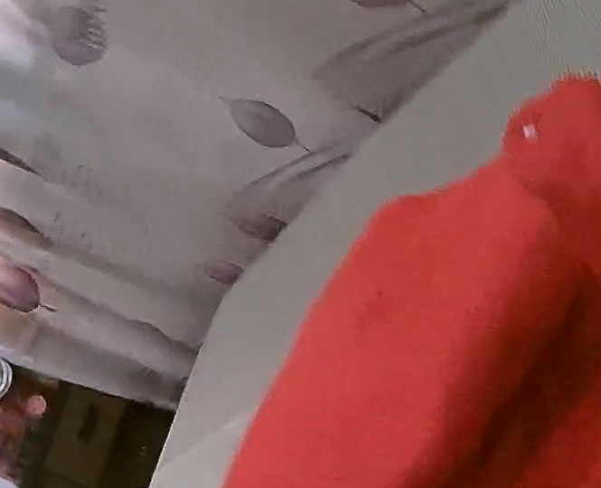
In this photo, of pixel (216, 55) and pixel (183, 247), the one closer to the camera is pixel (216, 55).
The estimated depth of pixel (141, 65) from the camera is 0.540 metres.
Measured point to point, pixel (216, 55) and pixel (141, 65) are 0.088 metres apart.
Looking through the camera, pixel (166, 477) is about 0.622 metres away.
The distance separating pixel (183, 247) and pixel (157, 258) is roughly 0.057 metres.
